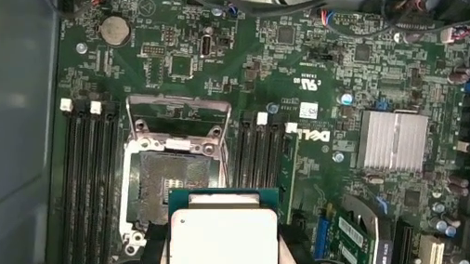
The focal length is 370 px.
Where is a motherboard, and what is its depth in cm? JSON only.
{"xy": [181, 93], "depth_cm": 27.3}
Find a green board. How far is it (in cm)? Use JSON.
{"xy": [284, 62], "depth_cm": 27.4}
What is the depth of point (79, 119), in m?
0.267
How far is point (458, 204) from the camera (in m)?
0.284
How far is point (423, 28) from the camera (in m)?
0.270
